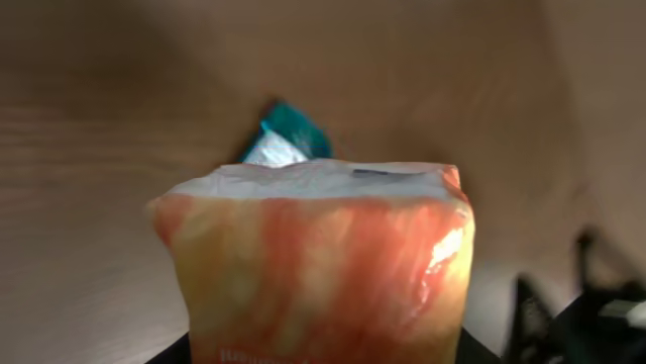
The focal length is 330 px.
- Please tell me the depth of the spot at (608, 146) as seen from the camera. I need it in inches.
- about 28.1 in
- Is the spot at (153, 187) nearer to the camera than the spot at (488, 80), or the other way round?
- the spot at (153, 187)
- how far away is the spot at (55, 326) from the camera in this shot
I need it in inches.
- about 9.7 in
- Quick one: the spot at (9, 151) or the spot at (248, 333), which is farther out from the camera?
- the spot at (9, 151)
- In this photo, does the spot at (89, 116) lie less than 20 in from the point the shot was taken from? (Y/N)
- Y
